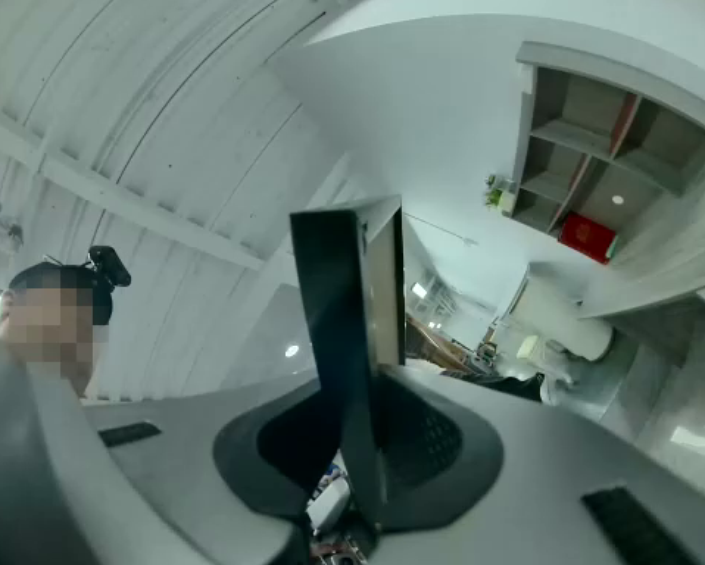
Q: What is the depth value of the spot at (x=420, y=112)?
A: Around 86.4 cm
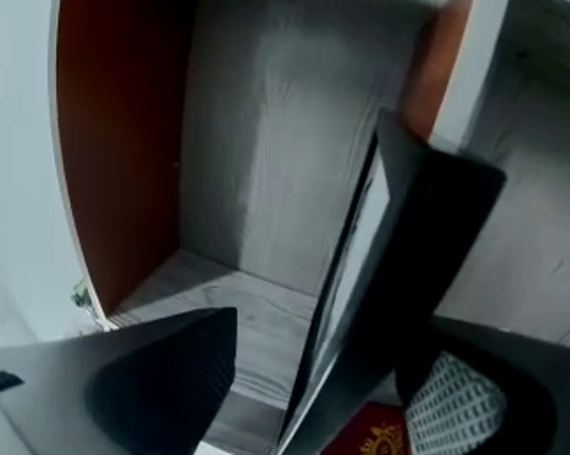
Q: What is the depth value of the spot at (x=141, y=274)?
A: Around 28.9 cm
